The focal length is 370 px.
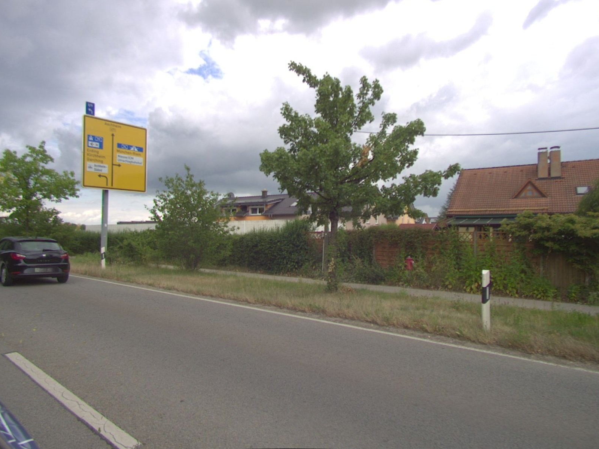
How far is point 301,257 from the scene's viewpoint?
17.0m

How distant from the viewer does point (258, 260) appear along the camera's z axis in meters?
18.5

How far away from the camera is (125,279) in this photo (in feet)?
39.4

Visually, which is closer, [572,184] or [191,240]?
[191,240]

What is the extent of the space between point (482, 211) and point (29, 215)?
103 ft

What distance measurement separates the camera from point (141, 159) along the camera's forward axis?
20.7 m

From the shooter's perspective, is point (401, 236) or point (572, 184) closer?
point (401, 236)

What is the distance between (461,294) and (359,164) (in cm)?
551

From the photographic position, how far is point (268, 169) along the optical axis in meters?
9.00

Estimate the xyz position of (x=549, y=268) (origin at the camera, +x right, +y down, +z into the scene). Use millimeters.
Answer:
(7478, 1277, 11354)

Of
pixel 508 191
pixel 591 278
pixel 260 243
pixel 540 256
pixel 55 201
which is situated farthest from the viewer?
pixel 508 191

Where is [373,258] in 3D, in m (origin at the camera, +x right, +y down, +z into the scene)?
(2.99, 1.34, 15.29)

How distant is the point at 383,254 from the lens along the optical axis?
15.0 meters

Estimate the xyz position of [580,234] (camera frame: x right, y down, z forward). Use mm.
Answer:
(7949, 266, 10738)

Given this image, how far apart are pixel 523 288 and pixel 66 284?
13627mm

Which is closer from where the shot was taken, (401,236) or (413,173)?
(413,173)

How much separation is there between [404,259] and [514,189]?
822 inches

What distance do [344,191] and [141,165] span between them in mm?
15357

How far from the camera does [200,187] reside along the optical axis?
511 inches

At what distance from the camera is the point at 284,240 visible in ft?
56.5

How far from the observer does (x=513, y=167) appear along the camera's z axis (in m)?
33.3

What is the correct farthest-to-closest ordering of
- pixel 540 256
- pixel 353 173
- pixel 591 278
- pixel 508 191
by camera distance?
pixel 508 191 → pixel 540 256 → pixel 591 278 → pixel 353 173

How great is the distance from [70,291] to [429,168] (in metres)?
9.66
